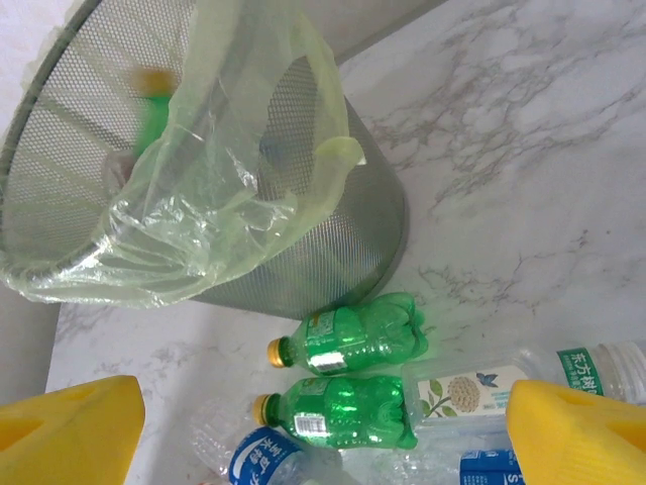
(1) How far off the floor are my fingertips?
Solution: To bring its tips level with the floor, the hand must descend 11.3 inches.
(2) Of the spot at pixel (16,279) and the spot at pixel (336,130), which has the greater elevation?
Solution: Of the spot at pixel (16,279) and the spot at pixel (336,130), the spot at pixel (16,279) is higher.
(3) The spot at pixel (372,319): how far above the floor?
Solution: The spot at pixel (372,319) is 2.2 inches above the floor.
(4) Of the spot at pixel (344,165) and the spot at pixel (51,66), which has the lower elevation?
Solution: The one that's lower is the spot at pixel (344,165).
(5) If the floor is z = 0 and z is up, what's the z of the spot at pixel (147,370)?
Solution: Measured up from the floor, the spot at pixel (147,370) is at 0.0 inches.
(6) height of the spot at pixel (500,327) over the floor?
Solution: Relative to the floor, the height of the spot at pixel (500,327) is 0.0 inches.
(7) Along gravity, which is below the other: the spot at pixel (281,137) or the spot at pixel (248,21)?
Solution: The one that's lower is the spot at pixel (281,137).
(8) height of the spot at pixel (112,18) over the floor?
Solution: Measured up from the floor, the spot at pixel (112,18) is at 10.5 inches.
